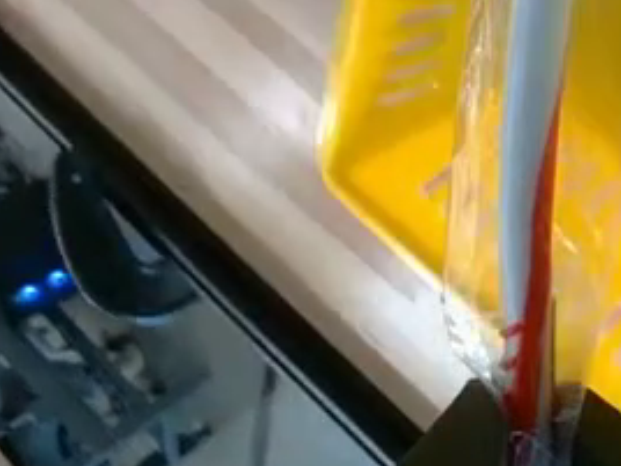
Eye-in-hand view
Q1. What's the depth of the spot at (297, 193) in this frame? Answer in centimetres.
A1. 32.1 centimetres

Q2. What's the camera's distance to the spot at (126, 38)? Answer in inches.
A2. 15.1 inches

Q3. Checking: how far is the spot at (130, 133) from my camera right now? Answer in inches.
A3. 17.4 inches

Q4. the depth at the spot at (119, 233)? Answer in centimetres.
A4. 42.6 centimetres

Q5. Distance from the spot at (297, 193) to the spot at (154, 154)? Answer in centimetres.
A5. 13.6 centimetres

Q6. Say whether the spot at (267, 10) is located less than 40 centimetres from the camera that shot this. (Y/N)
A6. Y

